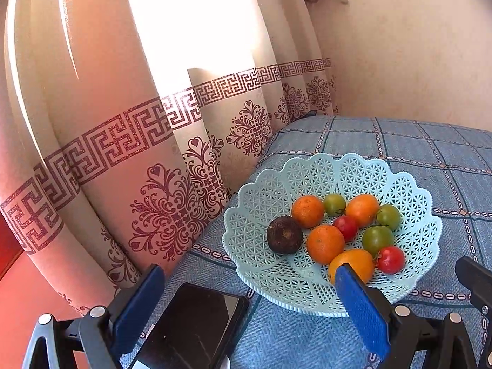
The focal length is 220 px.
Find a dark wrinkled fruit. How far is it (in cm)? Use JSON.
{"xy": [284, 235], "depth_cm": 22.0}
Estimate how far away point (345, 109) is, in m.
1.07
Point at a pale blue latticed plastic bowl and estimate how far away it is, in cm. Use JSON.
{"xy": [294, 282], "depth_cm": 19.2}
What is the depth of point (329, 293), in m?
0.18
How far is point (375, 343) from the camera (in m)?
0.06
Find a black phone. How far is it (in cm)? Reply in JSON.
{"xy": [177, 362], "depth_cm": 14.7}
